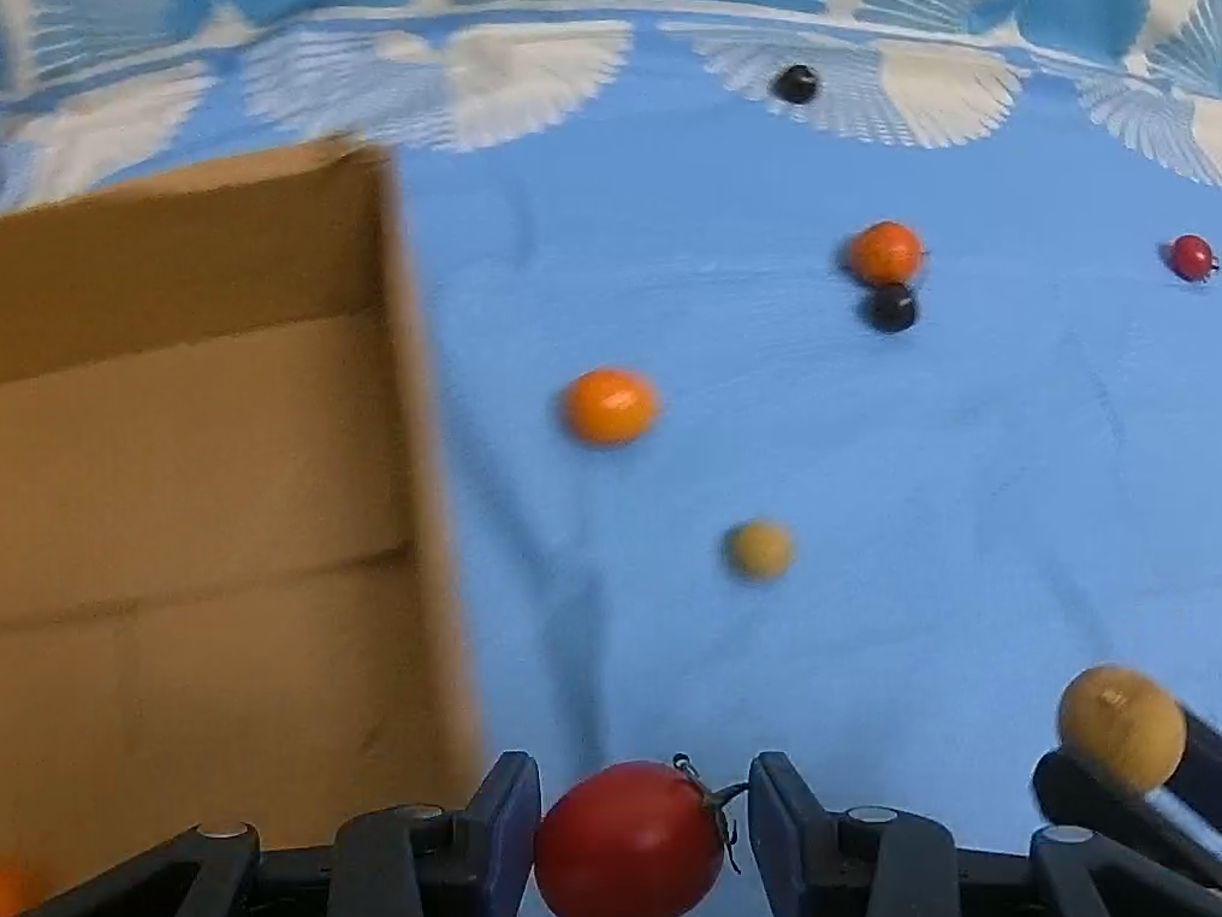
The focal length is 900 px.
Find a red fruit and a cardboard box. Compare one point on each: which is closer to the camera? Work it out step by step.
Red fruit: pixel (629, 847), depth ≈ 13.2 cm
Cardboard box: pixel (88, 571), depth ≈ 32.8 cm
Compare the depths: 13.2 < 32.8
Closer: red fruit
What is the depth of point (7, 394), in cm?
35.3
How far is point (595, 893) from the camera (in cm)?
13.3
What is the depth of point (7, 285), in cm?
30.7
